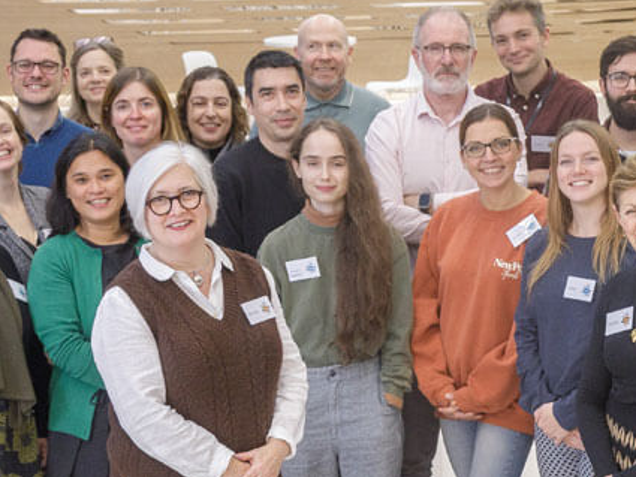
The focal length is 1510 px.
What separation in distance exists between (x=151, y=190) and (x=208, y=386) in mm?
379

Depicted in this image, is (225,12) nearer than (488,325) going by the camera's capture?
No

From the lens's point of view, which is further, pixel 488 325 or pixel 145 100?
pixel 145 100

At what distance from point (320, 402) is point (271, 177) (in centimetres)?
73

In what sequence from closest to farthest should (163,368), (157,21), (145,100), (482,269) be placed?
1. (163,368)
2. (482,269)
3. (145,100)
4. (157,21)

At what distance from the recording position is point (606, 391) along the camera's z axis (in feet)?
9.61

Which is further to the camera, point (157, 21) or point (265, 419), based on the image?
point (157, 21)

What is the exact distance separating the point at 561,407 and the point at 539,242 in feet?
1.21

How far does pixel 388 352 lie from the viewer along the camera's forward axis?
347cm

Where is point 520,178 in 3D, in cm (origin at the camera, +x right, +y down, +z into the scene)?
(51, -15, 378)

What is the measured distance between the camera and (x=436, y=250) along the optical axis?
3553 millimetres

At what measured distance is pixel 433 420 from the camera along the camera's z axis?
3688 mm

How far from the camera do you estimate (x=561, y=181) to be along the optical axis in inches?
127

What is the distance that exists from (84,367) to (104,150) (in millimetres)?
465

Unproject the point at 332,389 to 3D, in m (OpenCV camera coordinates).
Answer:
(0.04, 0.34, 3.44)

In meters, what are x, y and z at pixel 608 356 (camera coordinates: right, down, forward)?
(0.56, 0.23, 2.87)

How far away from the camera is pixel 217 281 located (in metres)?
2.90

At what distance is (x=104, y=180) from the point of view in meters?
3.28

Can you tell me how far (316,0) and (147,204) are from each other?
34.7 feet

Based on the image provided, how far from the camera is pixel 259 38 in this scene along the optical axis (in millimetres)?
13316

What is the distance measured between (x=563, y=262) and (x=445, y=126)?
1133 millimetres

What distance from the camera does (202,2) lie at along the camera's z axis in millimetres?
13077

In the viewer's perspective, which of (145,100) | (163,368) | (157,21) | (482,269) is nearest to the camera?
(163,368)
